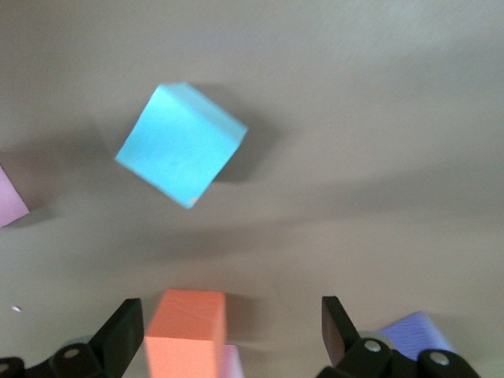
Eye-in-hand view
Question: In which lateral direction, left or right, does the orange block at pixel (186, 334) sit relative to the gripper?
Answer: Left.

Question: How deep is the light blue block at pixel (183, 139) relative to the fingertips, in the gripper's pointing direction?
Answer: The light blue block at pixel (183, 139): 4.1 cm.

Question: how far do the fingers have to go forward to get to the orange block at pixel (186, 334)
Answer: Estimated 8.6 cm.

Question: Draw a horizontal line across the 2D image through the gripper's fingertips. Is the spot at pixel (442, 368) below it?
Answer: Yes.

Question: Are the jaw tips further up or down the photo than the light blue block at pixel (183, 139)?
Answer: In the photo, the jaw tips appear further down.

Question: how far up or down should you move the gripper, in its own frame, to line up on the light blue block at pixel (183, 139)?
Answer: You'd move 8.8 cm up.

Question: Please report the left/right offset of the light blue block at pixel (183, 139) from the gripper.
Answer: 3.4 cm left, roughly.

